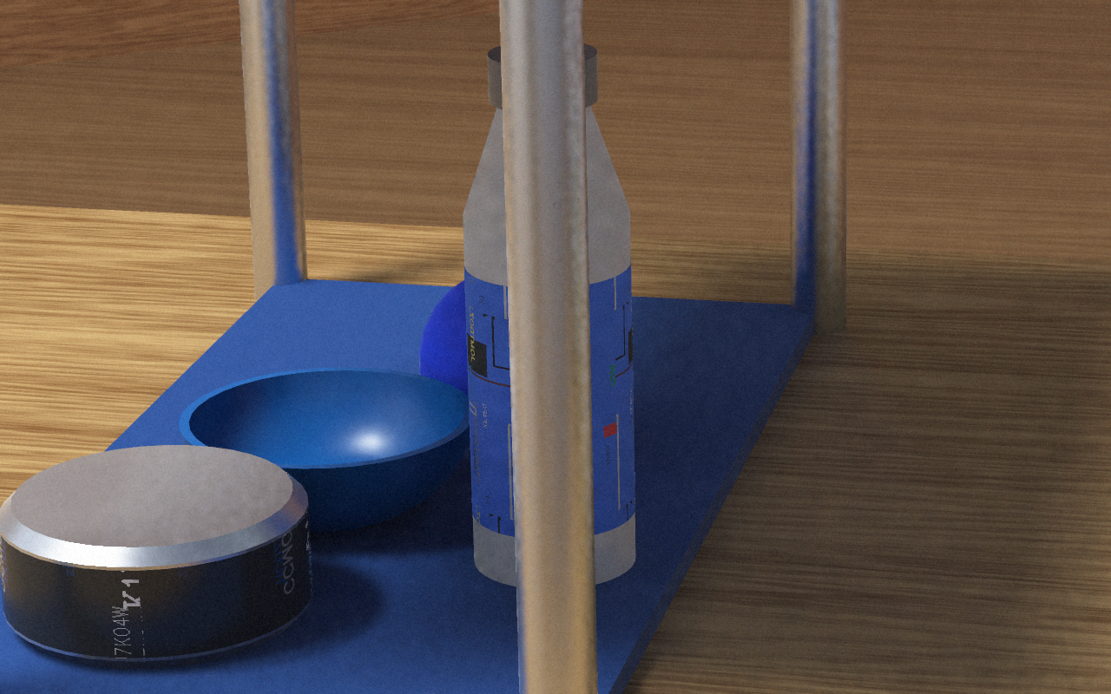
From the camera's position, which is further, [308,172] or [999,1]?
[999,1]

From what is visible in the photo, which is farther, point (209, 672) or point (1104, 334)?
point (1104, 334)

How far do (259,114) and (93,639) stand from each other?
339 mm

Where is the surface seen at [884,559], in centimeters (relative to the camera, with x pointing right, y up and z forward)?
(9.5, -6.2, 102.0)

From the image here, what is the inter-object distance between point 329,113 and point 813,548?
122.26 inches

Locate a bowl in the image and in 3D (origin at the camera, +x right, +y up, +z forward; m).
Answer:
(339, 434), at (-0.066, -0.027, 1.076)

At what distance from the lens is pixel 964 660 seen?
3.122 feet

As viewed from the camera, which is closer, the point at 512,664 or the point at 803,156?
the point at 512,664

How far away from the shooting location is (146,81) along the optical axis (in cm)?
425.6

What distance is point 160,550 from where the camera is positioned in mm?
930

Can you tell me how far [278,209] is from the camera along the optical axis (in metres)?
1.25

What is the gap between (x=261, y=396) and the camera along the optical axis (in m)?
1.07

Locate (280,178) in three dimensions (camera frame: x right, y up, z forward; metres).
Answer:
(-0.097, 0.059, 1.243)

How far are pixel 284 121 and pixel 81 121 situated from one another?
2896 mm

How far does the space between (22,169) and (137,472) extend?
9.732ft

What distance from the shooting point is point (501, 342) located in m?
0.97

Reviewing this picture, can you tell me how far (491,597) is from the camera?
3.222 ft

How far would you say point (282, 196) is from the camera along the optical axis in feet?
4.08
